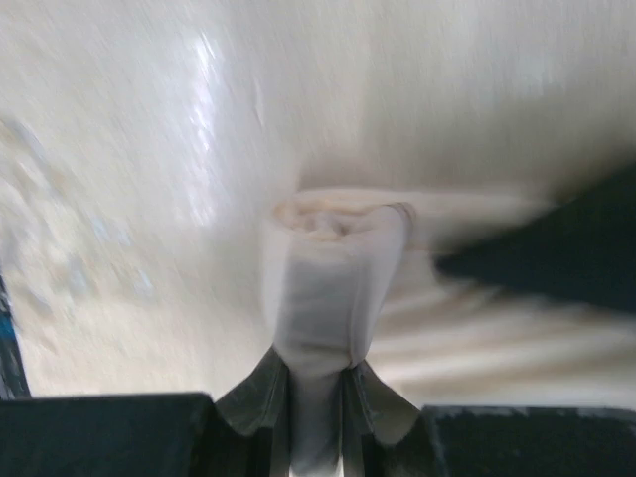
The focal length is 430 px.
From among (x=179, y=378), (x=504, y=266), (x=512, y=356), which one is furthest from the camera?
(x=179, y=378)

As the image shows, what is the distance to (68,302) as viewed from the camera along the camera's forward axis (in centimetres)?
16.5

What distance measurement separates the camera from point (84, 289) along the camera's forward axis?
16.1 centimetres

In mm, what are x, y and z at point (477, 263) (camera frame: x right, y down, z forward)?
(49, 8, 131)

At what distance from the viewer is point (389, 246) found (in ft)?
0.428

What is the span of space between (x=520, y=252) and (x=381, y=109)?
0.187 ft

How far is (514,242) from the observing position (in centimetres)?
12.2

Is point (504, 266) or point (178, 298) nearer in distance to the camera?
point (504, 266)

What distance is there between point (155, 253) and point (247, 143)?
53 millimetres

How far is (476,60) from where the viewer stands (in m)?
0.115

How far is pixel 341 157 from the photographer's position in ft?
0.429

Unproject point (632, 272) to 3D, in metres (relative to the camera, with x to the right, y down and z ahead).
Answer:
(0.083, 0.009, 0.111)

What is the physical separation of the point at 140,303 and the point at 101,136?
0.204 ft

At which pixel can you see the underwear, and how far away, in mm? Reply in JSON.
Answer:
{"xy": [333, 268], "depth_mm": 103}

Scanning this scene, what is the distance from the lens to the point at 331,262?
10.3cm

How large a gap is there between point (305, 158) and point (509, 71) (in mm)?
62

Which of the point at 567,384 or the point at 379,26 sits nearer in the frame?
the point at 379,26

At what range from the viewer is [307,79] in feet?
0.399
